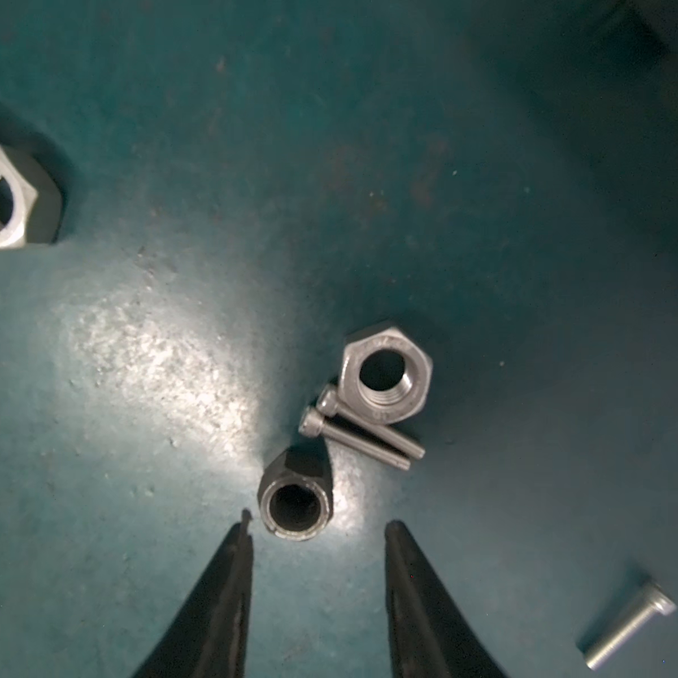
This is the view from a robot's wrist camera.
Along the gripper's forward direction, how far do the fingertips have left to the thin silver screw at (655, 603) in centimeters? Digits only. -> 1.3
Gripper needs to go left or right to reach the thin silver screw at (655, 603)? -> right
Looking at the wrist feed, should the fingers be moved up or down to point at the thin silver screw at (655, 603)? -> down
